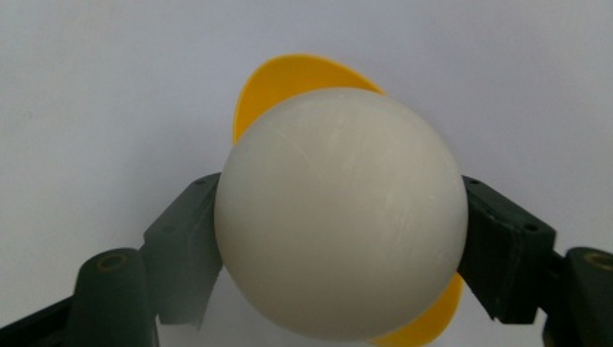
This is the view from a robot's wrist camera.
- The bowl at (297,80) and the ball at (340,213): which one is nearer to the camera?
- The ball.
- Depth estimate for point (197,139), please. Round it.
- Approximately 19 cm.
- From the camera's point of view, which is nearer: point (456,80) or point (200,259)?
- Point (200,259).
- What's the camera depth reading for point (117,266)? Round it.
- Approximately 6 cm.
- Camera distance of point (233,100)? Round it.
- Approximately 19 cm.
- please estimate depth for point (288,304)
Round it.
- Approximately 7 cm.
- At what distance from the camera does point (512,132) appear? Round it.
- Approximately 18 cm.
